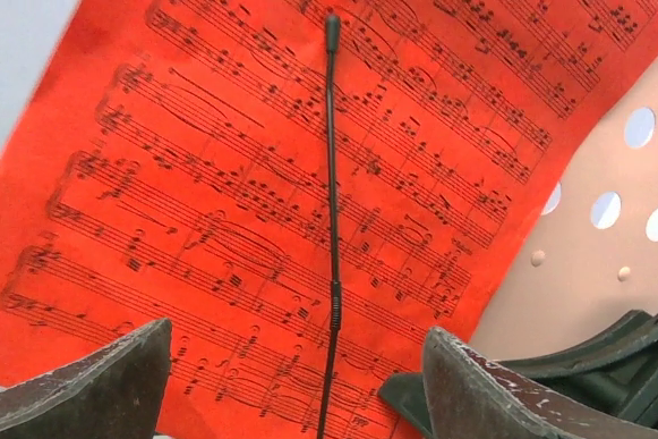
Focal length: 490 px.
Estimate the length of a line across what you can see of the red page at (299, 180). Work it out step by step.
Real span ≈ 20.9 cm
Edge pixels: (56, 51), (496, 286)
Span in pixels = √((496 − 56)² + (286 − 51)²) = 499 px
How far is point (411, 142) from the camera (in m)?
0.21
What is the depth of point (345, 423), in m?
0.23
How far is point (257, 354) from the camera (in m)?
0.21
